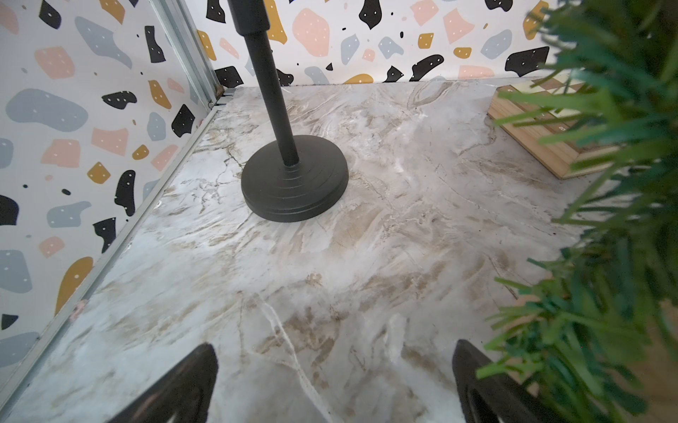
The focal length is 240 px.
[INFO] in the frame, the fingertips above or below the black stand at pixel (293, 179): below
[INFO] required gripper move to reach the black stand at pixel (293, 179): left: 4.2 centimetres, up: 1.4 centimetres, forward: 17.0 centimetres
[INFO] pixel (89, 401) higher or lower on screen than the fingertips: lower
